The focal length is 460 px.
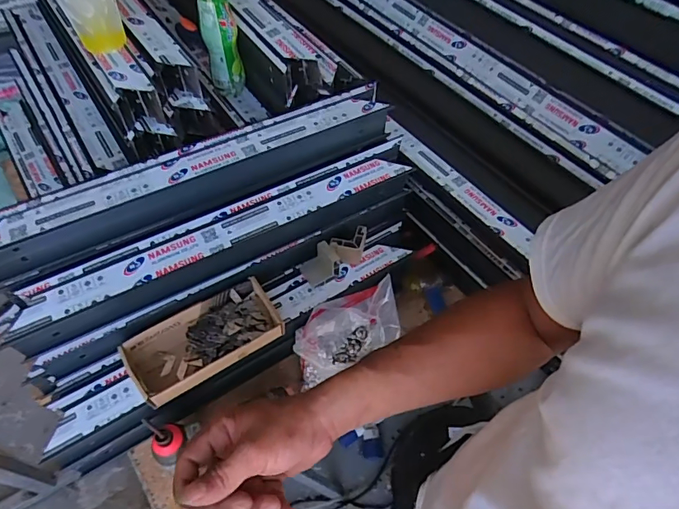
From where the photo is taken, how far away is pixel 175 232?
2.006ft

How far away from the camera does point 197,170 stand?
0.61m

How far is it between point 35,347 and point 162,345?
14.6cm

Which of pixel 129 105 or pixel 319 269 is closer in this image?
pixel 129 105

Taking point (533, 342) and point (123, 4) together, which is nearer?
point (533, 342)

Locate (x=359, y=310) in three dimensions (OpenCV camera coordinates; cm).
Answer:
(2.8, 7.8, 65.1)

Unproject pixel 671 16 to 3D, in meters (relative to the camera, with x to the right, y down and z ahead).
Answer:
(0.519, -0.371, 0.723)

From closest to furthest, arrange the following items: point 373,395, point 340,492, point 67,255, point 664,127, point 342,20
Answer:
point 373,395, point 67,255, point 664,127, point 342,20, point 340,492

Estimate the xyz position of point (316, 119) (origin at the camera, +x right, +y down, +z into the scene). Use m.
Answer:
(-0.033, -0.195, 0.664)

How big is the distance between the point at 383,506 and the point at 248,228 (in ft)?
3.05

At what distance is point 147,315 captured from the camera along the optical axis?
0.61m

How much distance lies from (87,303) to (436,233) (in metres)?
0.54

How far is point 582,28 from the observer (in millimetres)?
777

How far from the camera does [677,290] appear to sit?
8.74 inches

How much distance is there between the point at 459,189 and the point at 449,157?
2.85 inches

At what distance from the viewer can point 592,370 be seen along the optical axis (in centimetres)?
24.9

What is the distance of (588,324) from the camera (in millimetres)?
270

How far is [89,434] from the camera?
568mm

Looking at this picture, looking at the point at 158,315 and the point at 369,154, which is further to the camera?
the point at 369,154

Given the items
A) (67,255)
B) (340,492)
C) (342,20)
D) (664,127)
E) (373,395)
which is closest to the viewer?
(373,395)

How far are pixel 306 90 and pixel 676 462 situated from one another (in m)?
0.64

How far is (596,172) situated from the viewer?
72.3 cm

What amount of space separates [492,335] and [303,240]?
342 mm
